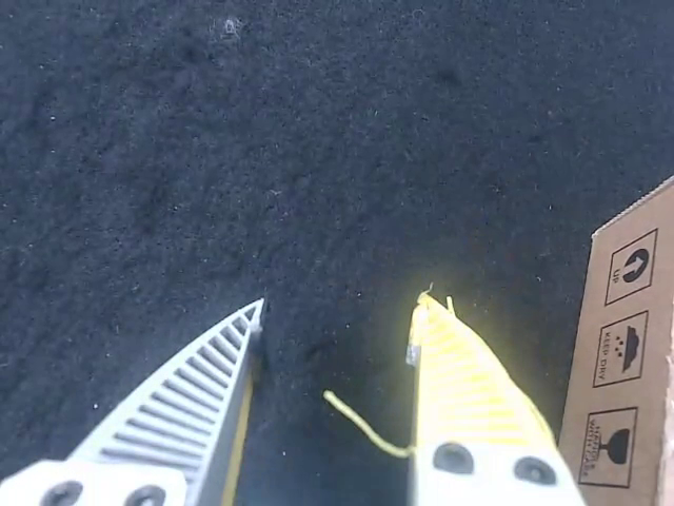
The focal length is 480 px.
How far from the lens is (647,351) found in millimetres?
144

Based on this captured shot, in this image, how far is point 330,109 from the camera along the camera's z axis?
0.209 metres

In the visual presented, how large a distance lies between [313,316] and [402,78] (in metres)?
0.122

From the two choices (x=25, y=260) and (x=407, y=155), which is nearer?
(x=25, y=260)

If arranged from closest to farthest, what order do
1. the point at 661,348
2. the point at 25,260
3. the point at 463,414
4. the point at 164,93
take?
1. the point at 463,414
2. the point at 661,348
3. the point at 25,260
4. the point at 164,93

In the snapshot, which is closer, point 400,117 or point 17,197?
point 17,197

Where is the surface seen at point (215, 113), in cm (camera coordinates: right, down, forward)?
(-4.5, -5.6, 19.9)

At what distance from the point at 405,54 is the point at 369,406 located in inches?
6.37

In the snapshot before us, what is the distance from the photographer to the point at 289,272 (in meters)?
0.177

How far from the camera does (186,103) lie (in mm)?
199

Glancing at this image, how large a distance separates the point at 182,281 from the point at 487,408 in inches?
4.49

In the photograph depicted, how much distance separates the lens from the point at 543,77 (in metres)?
0.237

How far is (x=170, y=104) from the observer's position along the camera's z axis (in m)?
0.198

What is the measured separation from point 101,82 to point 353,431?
0.167 meters

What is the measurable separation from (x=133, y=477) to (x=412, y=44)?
219 millimetres

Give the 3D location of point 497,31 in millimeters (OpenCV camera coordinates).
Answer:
(88, -110, 245)

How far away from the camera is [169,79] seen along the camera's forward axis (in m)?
0.202

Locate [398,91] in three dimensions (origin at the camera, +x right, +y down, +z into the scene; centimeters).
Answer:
(3.4, -7.1, 21.9)

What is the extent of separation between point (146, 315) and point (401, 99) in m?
0.142

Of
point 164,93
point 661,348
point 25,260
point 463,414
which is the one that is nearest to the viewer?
point 463,414

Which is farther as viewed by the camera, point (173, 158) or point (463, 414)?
point (173, 158)

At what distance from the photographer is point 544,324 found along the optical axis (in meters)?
0.185

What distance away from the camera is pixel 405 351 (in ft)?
0.564
